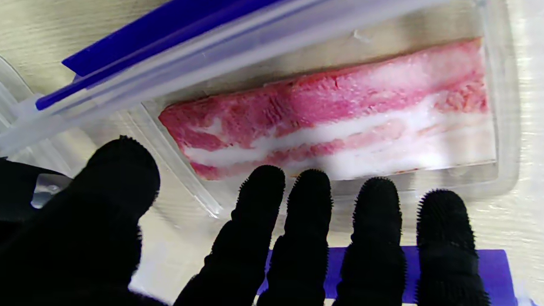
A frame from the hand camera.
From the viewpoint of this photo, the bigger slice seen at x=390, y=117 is 13cm away.
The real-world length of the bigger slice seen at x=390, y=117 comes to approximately 14cm.
